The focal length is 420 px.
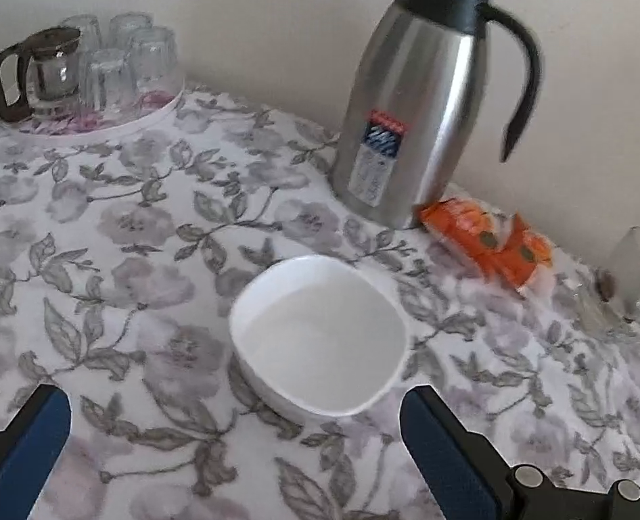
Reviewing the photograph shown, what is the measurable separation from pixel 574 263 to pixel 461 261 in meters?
0.21

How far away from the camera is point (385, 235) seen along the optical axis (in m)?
0.43

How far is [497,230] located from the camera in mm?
421

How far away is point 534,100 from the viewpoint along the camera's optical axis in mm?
309

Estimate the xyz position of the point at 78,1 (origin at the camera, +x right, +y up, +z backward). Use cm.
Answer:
(-38.9, 46.3, -53.0)

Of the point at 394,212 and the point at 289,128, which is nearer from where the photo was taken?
the point at 394,212

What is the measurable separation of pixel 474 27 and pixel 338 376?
31.1cm

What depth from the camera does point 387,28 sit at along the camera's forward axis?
0.33m

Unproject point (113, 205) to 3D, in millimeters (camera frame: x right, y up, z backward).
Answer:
(-200, 55, -369)

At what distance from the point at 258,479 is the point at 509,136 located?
0.34m

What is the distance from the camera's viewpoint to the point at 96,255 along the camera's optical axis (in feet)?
1.07

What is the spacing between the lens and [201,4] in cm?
49.6

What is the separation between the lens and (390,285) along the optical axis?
37.4 centimetres

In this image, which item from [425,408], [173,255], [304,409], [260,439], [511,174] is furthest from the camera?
[511,174]

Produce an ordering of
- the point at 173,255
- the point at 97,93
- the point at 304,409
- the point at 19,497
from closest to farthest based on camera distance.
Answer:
the point at 19,497, the point at 304,409, the point at 173,255, the point at 97,93

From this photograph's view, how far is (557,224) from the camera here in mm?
515

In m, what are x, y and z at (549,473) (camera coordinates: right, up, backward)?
(0.211, -0.177, -0.288)

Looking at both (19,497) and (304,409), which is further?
(304,409)

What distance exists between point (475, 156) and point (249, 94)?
12.92 inches

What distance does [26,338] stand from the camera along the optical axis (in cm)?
25.8

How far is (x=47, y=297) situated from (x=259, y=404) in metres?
0.19

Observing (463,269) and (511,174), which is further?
(511,174)

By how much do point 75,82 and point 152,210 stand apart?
0.24 meters
